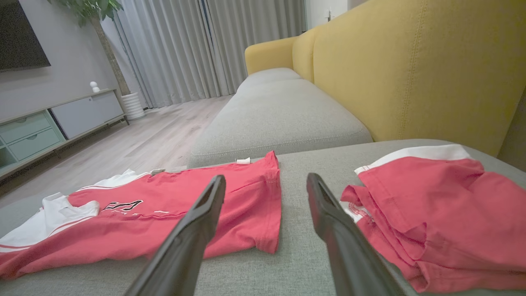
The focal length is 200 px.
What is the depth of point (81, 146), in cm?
220.1
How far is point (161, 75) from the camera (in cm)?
347.7
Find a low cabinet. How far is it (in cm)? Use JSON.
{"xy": [82, 116], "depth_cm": 207.3}
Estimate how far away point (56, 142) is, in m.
1.797
